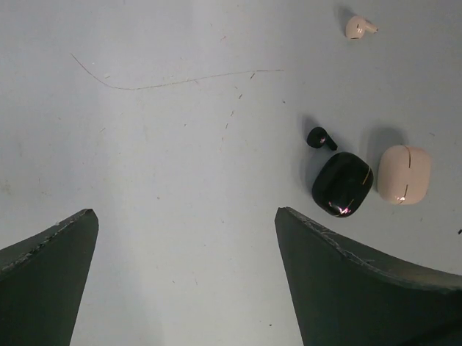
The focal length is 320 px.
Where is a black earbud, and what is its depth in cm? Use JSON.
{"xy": [319, 139], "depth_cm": 26.8}
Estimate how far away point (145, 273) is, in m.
0.257
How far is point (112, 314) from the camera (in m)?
0.254
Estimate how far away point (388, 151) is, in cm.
28.4
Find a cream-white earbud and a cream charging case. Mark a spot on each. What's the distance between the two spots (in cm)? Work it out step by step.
Cream-white earbud: pixel (358, 25), depth ≈ 26.2 cm
Cream charging case: pixel (403, 175), depth ≈ 27.4 cm
Difference across the image ≈ 13.4 cm
Depth difference = 27.4 - 26.2 = 1.2 cm
Total distance = √(difference across the image² + depth difference²) = √(13.4² + 1.2²) = 13.5 cm
